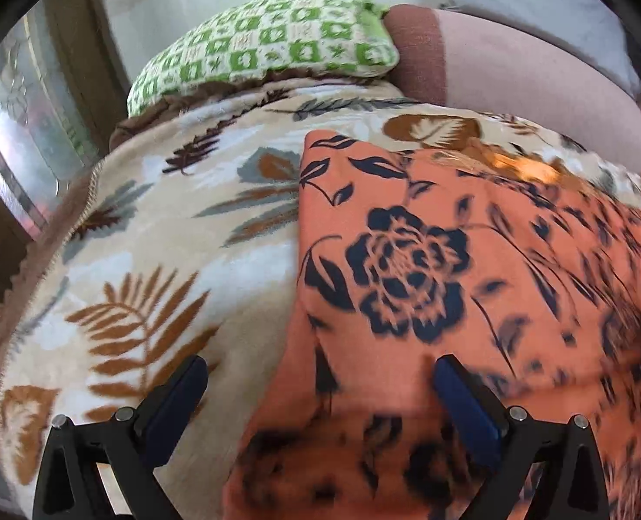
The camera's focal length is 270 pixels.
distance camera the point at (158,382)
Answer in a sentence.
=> Looking through the camera, the point at (158,382) is about 117 millimeters away.
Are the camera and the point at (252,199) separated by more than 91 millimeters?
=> yes
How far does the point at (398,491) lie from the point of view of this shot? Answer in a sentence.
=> The point at (398,491) lies at roughly 70 millimeters from the camera.
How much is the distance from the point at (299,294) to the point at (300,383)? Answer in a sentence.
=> The vector from the point at (299,294) to the point at (300,383) has a length of 42 millimeters.
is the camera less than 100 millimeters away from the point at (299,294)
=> no
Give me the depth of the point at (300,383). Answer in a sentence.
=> The distance between the lens and the point at (300,383) is 100 millimeters.
